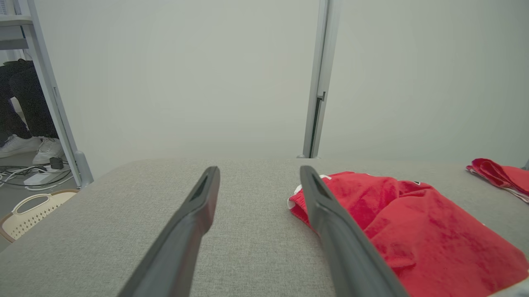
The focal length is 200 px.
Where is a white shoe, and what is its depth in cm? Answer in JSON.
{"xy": [50, 149], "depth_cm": 124.9}
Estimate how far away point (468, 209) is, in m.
0.331
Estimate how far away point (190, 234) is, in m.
0.067
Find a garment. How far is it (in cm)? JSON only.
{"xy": [451, 259], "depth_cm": 19.1}
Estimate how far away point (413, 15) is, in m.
0.660
